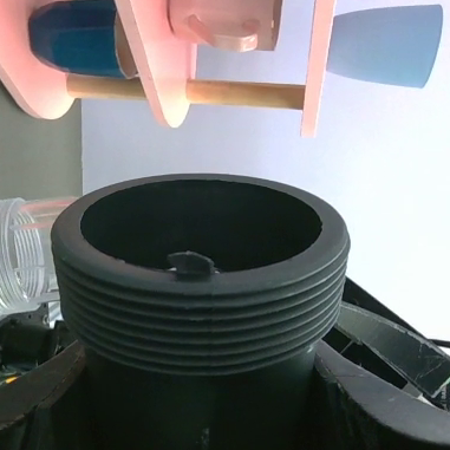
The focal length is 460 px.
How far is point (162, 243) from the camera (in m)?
0.118
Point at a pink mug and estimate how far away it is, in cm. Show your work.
Position in the image: (236, 19)
Edge pixels: (170, 19), (279, 19)
Size in the image = 279 - 170 = 109 px
Actual size: about 11.3 cm
Depth = focal length * actual size / size in the image = 460 * 11.3 / 109 = 47.7 cm
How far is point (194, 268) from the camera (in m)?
0.074
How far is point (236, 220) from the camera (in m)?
0.114
